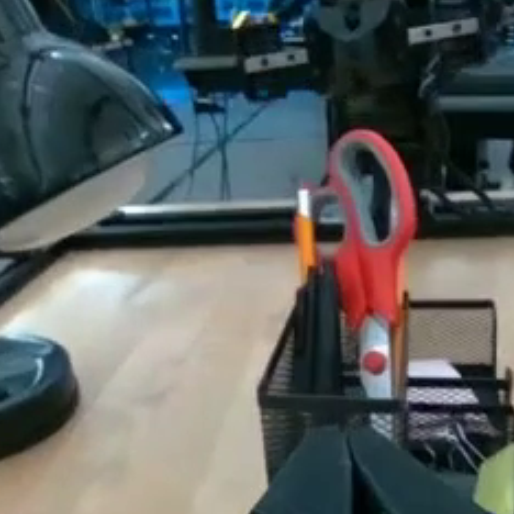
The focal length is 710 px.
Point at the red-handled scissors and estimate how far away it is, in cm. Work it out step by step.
Location: (372, 200)
Opposite edges: (362, 129), (393, 378)
Apparent span = √((393 - 362)² + (378 - 129)²) = 251 px
Physical span ≈ 11.4 cm
Distance from the camera = focal length × physical span / apparent span = 710 × 11.4 / 251 = 32.2 cm
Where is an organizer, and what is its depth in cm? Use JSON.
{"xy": [451, 326], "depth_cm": 46.4}
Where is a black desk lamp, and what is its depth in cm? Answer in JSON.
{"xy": [51, 128], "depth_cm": 33.3}
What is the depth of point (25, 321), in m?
0.616
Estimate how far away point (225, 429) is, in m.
0.432
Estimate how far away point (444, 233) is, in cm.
72.3
